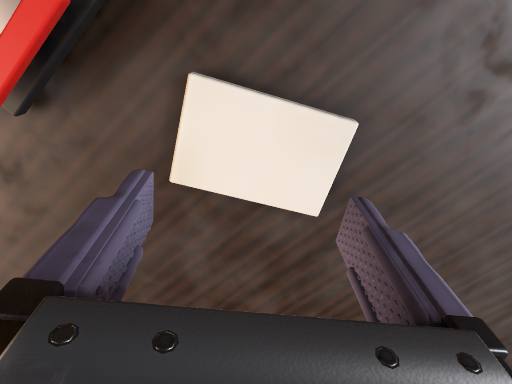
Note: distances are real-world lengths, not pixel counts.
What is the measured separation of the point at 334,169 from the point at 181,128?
0.374ft

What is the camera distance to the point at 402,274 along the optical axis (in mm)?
102

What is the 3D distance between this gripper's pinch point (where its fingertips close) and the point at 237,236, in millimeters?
116

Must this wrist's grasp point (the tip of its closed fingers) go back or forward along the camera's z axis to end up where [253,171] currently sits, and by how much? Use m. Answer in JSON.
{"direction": "forward", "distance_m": 0.073}

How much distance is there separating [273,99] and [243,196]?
75mm

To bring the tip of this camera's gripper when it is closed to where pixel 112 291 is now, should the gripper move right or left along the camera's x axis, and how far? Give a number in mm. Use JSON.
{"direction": "left", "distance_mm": 45}

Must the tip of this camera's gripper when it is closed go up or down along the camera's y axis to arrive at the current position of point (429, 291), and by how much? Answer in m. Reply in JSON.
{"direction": "down", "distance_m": 0.023}

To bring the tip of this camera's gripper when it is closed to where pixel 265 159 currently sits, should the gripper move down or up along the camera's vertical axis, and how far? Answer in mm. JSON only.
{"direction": "up", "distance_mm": 32}

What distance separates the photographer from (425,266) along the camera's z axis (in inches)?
4.22

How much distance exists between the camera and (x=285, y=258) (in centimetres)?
27.7

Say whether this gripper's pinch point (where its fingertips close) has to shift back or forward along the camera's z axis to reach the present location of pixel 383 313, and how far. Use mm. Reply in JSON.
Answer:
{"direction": "back", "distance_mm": 43}

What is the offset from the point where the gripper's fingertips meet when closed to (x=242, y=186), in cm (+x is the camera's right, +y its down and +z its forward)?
(-0.8, -1.2, 7.8)

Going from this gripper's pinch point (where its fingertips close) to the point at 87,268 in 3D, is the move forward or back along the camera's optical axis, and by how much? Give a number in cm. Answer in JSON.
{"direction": "back", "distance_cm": 7.1}

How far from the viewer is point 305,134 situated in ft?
0.704

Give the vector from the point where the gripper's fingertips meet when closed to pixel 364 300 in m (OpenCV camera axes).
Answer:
(0.045, 0.035, -0.032)

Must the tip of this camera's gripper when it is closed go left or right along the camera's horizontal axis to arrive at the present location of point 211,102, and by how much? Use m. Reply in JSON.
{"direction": "left", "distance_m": 0.027}

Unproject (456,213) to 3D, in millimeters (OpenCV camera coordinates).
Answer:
(171, 18, 261)

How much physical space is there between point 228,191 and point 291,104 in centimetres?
7.9

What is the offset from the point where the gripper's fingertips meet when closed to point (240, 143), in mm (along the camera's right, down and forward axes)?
(-8, -43, 63)

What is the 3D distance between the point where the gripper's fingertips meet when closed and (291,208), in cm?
9.4
